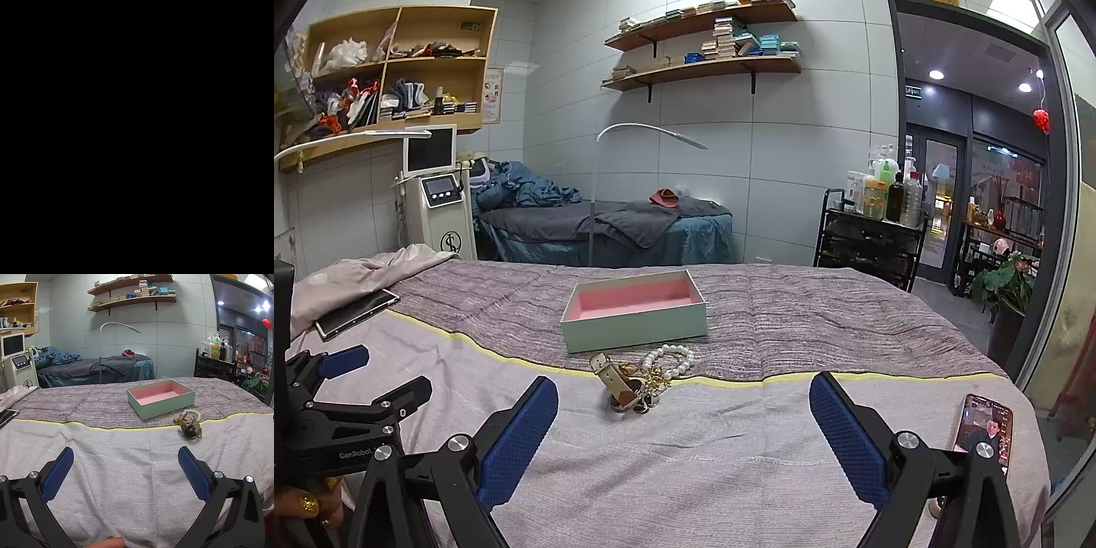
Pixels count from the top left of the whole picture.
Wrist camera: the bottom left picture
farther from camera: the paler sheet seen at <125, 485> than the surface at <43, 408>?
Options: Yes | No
No

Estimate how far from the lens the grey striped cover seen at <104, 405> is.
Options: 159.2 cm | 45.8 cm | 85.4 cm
45.8 cm

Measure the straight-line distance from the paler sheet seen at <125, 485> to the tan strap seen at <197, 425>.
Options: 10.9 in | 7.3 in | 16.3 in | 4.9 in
7.3 in

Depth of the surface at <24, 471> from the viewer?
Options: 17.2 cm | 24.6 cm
17.2 cm

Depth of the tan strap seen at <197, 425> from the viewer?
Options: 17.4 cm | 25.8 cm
25.8 cm

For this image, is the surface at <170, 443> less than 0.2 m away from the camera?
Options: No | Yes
No

